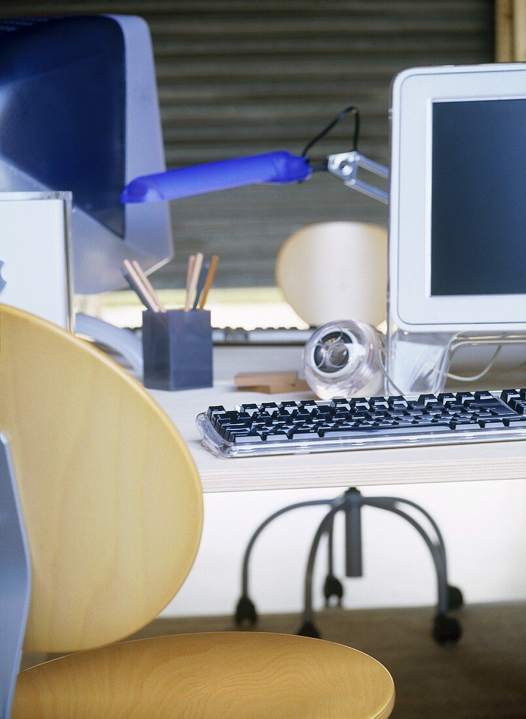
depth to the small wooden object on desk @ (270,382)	154.4 centimeters.
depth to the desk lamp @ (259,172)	156.0 centimeters.
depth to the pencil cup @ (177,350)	157.5 centimeters.
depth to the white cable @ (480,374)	152.5 centimeters.
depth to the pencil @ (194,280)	163.0 centimeters.
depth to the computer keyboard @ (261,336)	206.4 centimeters.
